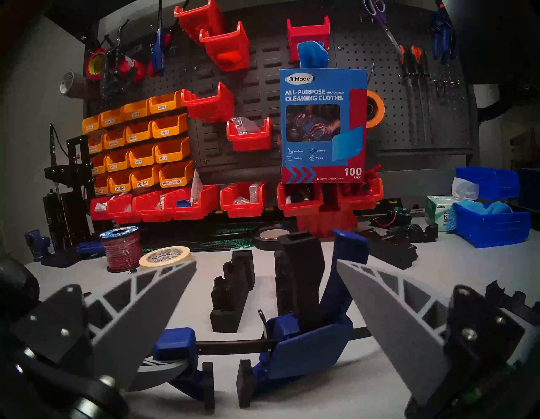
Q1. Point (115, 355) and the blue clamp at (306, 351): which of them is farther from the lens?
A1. The blue clamp at (306, 351)

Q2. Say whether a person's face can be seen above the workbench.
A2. no

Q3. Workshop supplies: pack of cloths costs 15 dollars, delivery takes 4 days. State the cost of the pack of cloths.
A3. 15 dollars

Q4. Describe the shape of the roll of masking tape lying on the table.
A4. round, like a ring

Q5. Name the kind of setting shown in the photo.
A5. a workshop workbench

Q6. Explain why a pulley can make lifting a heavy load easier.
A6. A pulley can change the direction of the pull, and several together reduce the force needed.

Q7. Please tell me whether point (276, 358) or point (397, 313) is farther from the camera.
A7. Point (276, 358)

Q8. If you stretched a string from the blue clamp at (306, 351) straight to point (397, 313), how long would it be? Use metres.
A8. Around 0.12 m

